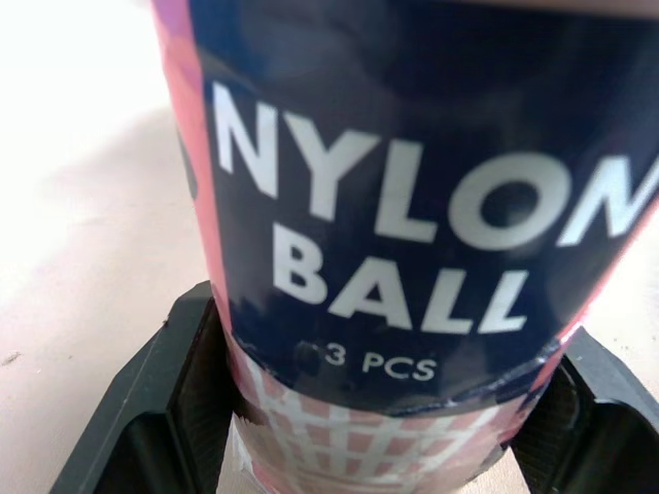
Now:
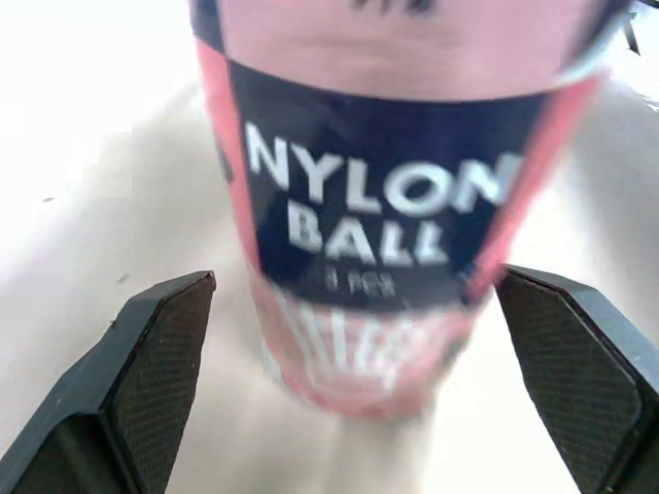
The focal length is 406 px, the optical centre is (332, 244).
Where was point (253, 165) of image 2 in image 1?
moved
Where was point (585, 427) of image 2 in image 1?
on the gripper
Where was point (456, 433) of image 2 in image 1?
out of view
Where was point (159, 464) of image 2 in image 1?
on the gripper
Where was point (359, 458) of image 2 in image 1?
out of view
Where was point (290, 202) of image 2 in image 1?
moved
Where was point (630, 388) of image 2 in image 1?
on the gripper
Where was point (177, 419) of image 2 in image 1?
on the gripper
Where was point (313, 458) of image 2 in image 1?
out of view
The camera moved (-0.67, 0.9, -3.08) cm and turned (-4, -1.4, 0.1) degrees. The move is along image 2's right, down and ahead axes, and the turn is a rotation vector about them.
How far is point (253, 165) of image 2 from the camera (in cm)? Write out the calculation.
In image 1: it moved, so can't triangulate
Depth by eye ~ 6.5 cm
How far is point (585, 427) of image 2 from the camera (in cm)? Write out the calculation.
In image 1: it moves with the camera, so can't triangulate
Depth by eye ~ 6.7 cm
